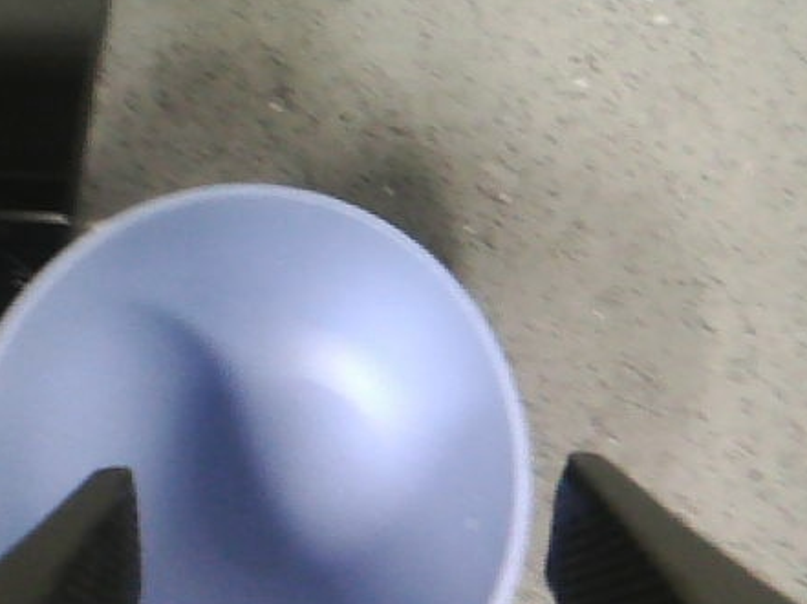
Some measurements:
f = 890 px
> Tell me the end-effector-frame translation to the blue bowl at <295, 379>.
Left by 1.7 cm, down by 6.1 cm and forward by 16.3 cm
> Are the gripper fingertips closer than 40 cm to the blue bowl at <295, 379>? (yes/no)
Yes
